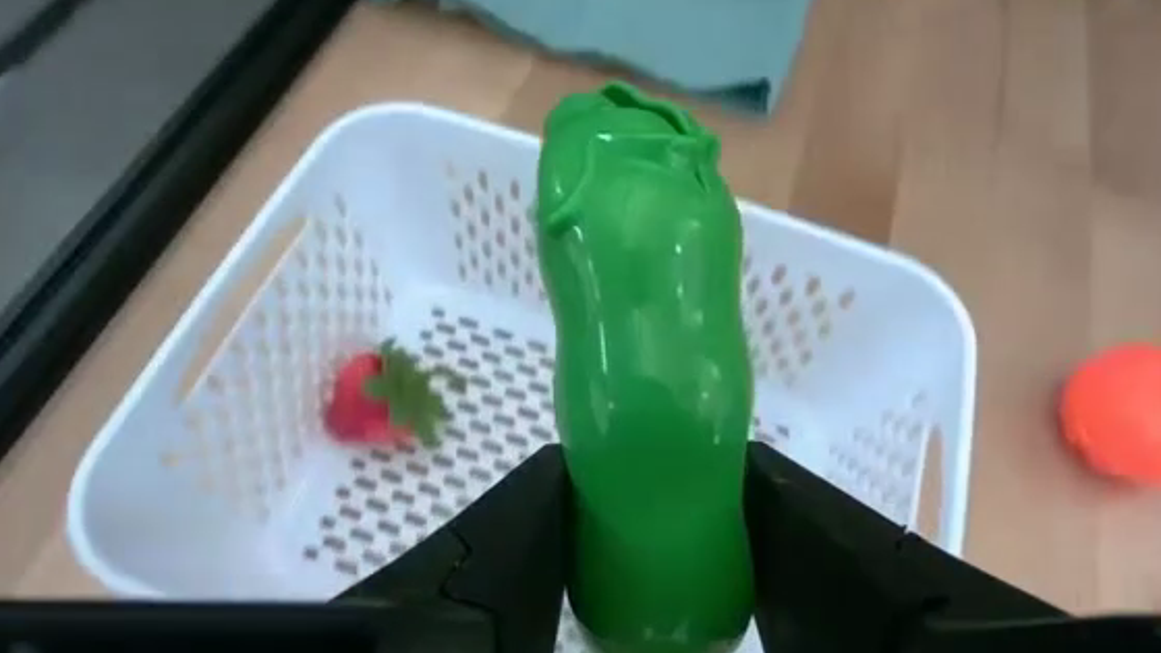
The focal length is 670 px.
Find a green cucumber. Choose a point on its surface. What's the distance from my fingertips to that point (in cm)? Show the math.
Where the fingertips would meet: pixel (657, 475), depth ≈ 11.0 cm
Green cucumber: pixel (639, 372), depth ≈ 8.0 cm
Forward = object depth - fingertip depth = 8.0 - 11.0 = -3.0 cm
Right of the fingertips ≈ -0.5 cm
Down from the fingertips ≈ -1.7 cm
Straight-line distance = √(forward² + right² + down²) = √((-3.0)² + (-0.5)² + (-1.7)²) = 3.5 cm
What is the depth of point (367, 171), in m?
0.210
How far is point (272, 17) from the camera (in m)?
0.318
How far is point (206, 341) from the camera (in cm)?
17.2
